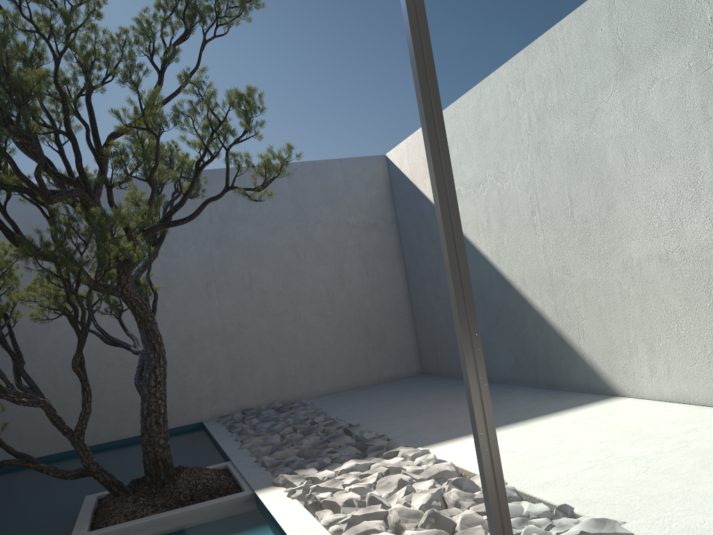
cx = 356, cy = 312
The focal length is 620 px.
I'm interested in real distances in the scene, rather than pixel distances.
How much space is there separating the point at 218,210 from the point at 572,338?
6.04 meters

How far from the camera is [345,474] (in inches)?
140

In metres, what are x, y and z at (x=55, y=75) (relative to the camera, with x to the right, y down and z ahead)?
(-1.48, -1.16, 3.02)

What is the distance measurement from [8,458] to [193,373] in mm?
1956

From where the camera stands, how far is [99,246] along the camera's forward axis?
3.04 metres

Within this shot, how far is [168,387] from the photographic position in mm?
6654

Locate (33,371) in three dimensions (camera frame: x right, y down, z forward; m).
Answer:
(-3.27, 0.60, 6.23)

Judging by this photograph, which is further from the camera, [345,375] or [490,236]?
[345,375]

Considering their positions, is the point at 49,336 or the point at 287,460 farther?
the point at 49,336

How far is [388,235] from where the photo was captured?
7.58 metres

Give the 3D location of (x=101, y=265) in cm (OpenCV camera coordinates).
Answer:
(-127, -23, 307)

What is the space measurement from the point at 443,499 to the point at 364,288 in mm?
4717

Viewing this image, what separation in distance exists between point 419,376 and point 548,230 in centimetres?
619

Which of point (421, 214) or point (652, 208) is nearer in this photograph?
point (652, 208)

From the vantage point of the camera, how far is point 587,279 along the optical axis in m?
1.37

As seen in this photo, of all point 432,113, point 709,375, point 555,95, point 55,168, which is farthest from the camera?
point 55,168

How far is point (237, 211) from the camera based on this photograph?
6.99m

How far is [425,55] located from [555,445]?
86 cm

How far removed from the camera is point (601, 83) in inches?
55.4

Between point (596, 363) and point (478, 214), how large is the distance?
16.9 inches

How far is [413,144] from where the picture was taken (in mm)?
6869

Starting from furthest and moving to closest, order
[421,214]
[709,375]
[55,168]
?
[421,214], [55,168], [709,375]

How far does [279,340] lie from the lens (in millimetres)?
7079
